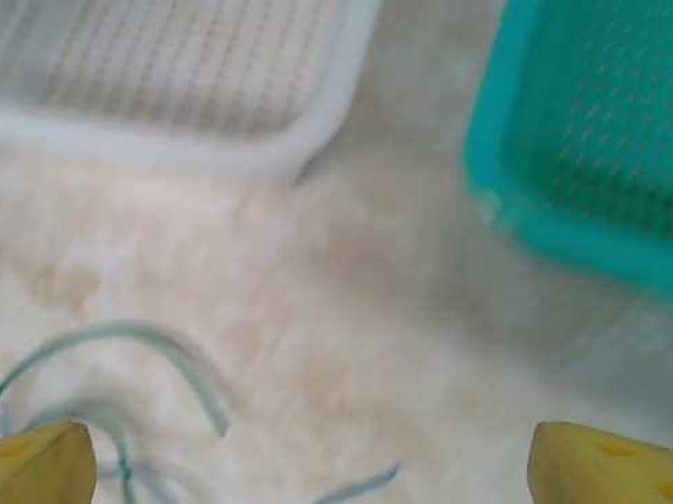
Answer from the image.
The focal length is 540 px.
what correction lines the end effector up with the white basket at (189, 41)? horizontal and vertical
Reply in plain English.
In the plane normal to the approach direction, the tool must move to align with the white basket at (189, 41) by 2.9 inches left and 1.6 inches up.
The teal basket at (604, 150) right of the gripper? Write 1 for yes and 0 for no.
1
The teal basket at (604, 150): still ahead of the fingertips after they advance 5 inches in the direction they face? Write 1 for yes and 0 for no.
1
